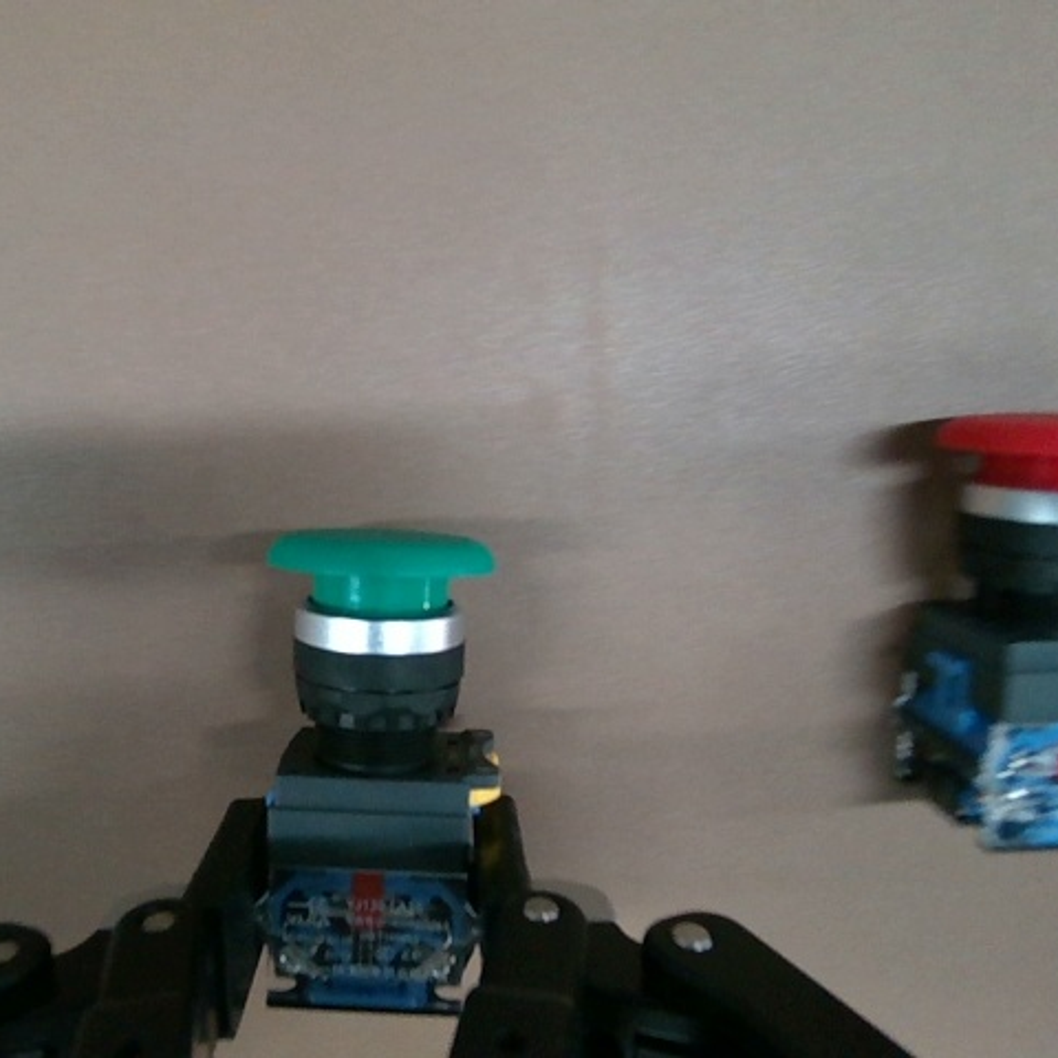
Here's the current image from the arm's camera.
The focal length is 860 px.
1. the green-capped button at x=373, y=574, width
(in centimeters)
It measures about 1.5 centimeters.
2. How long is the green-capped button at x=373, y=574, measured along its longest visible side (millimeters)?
My estimate is 30 millimeters.
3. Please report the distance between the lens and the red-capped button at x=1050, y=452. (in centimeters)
I'd say 14.5 centimeters.
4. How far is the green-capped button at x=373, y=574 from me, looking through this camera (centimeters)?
Roughly 13.9 centimeters from the viewpoint.
